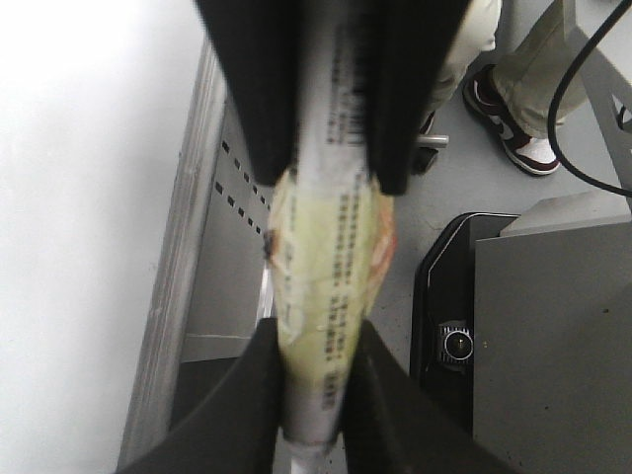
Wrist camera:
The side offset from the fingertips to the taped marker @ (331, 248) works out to 0.1 inches to the right.
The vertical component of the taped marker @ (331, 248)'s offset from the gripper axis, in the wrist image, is 1.5 inches up.
